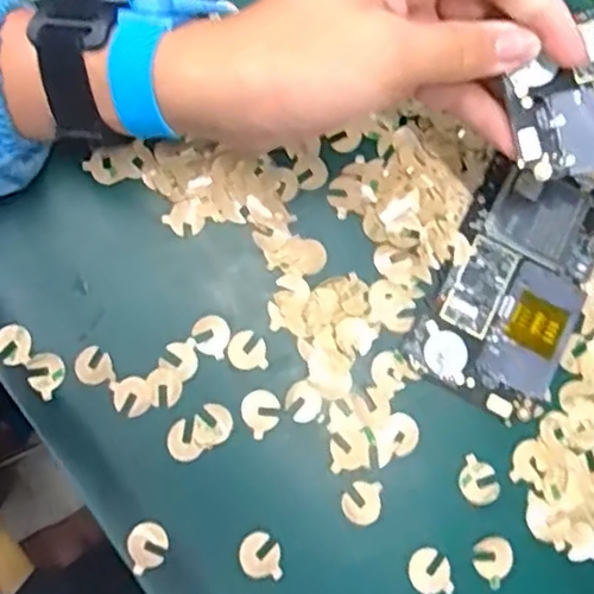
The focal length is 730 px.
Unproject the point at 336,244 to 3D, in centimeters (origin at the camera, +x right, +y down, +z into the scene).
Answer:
(1.9, -2.8, 36.3)

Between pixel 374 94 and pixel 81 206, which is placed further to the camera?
pixel 81 206

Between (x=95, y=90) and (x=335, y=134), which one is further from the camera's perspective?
(x=335, y=134)

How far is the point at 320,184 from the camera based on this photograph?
36.3cm

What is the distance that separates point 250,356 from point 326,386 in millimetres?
38

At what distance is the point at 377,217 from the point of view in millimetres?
362

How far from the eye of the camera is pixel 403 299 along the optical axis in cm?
36.1

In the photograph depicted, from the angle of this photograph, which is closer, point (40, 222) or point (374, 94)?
point (374, 94)

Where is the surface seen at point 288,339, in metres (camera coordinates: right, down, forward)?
(-0.005, 0.018, 0.357)

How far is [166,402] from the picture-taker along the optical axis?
1.149 ft

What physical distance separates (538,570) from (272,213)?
0.199 meters

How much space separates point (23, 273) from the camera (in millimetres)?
352

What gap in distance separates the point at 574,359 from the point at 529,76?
145 mm

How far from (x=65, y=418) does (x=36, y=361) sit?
0.030 meters

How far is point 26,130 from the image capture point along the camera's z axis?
30.7cm

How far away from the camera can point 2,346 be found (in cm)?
34.7

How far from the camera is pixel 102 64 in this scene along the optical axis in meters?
0.274

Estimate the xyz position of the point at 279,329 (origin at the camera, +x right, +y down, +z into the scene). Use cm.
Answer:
(-0.9, 1.4, 35.7)

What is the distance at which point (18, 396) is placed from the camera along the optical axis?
349 mm

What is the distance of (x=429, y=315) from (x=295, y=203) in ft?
0.275

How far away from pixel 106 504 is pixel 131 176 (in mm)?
153
